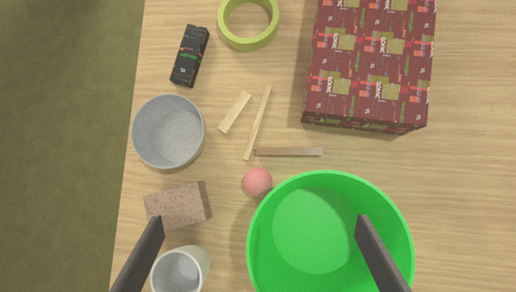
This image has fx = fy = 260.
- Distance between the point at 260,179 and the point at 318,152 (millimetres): 91
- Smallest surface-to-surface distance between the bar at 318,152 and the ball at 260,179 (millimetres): 19
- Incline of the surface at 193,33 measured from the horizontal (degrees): 0
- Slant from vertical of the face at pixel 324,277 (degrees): 11
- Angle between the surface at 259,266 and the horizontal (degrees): 84
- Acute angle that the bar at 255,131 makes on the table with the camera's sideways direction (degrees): 72
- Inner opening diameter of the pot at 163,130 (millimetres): 101
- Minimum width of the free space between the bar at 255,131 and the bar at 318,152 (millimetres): 6
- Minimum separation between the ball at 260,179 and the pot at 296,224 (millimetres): 15
